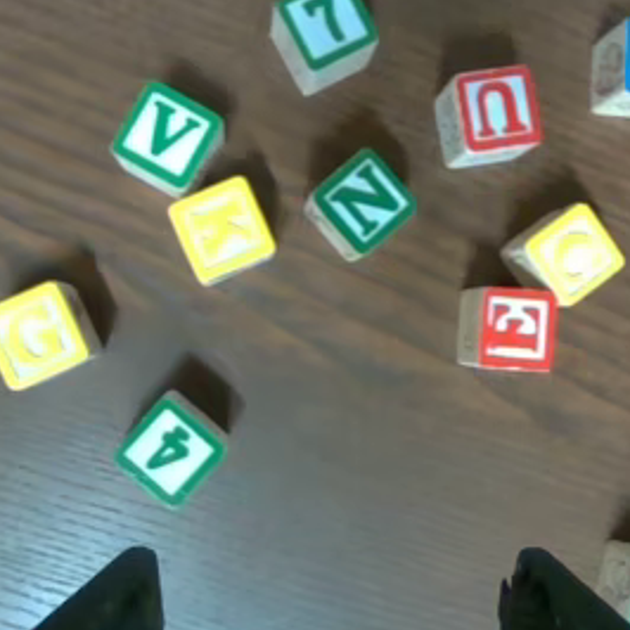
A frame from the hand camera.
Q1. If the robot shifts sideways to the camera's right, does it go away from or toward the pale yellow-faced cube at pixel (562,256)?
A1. Toward.

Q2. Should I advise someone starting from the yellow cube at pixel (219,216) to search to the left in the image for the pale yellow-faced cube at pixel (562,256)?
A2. No.

